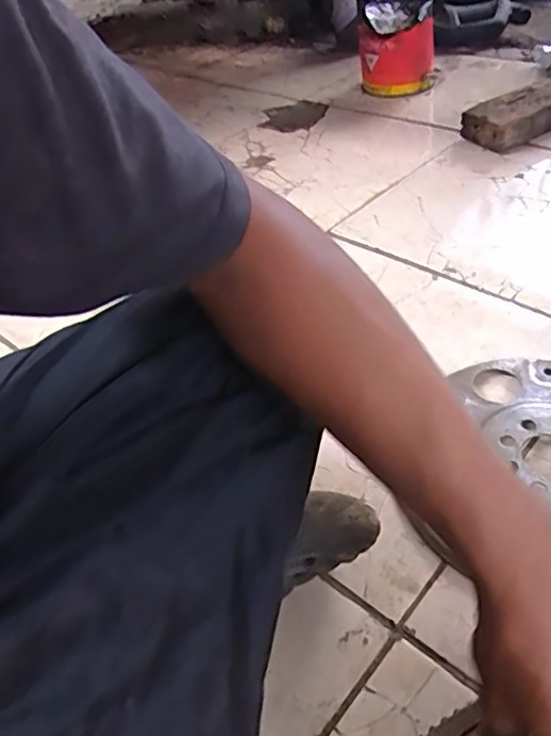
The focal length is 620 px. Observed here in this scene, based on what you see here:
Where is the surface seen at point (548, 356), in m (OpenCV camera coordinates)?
(0.293, -0.013, 0.648)

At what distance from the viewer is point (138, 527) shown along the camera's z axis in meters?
0.35

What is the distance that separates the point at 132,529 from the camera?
350 millimetres

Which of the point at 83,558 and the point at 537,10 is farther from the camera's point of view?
the point at 537,10

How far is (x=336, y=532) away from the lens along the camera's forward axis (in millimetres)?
430

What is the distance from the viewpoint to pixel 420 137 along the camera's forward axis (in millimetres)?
1142

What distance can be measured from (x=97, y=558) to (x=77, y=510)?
0.03 meters

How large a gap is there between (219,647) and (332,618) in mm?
139

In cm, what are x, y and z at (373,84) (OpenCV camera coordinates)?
(20.4, -58.6, 124.6)

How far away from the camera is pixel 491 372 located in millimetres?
633

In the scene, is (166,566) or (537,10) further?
(537,10)

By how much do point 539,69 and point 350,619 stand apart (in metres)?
1.24

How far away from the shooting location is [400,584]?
1.600ft

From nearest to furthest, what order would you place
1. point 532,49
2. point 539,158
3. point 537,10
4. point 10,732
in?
point 10,732 < point 539,158 < point 532,49 < point 537,10

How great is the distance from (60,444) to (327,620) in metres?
0.25

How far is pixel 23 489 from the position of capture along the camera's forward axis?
35.4 centimetres

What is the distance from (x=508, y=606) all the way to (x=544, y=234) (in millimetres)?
651

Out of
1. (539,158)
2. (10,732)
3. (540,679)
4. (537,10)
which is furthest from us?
(537,10)

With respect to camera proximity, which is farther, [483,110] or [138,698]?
[483,110]

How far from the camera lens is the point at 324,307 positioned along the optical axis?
332 millimetres

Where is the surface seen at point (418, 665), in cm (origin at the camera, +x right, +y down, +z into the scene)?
(10.2, 20.9, 44.2)

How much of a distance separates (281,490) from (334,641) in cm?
16.2

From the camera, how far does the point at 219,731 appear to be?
360 mm
